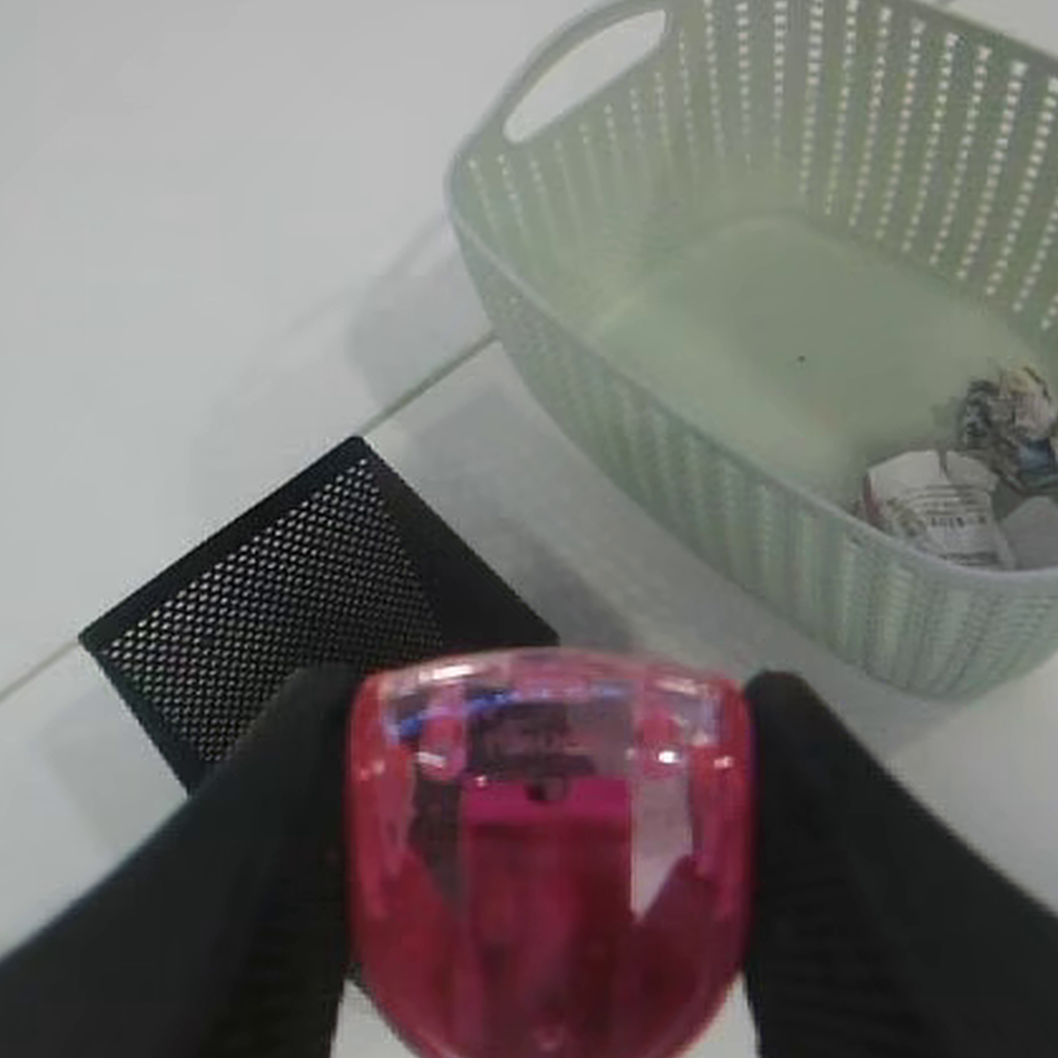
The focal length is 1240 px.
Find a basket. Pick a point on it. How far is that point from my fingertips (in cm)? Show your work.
Where the fingertips would meet: pixel (547, 762), depth ~ 12.0 cm
Basket: pixel (844, 200), depth ~ 42.8 cm
Ahead = object depth - fingertip depth = 42.8 - 12.0 = 30.8 cm
Right of the fingertips ~ 10.8 cm
Down from the fingertips ~ -11.3 cm
Straight-line distance = sqrt(ahead**2 + right**2 + down**2) = sqrt(30.8**2 + 10.8**2 + (-11.3)**2) = 34.5 cm
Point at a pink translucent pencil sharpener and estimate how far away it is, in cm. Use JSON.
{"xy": [554, 799], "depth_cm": 10.8}
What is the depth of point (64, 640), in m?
0.39
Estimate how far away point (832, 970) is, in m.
0.09
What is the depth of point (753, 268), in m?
0.43
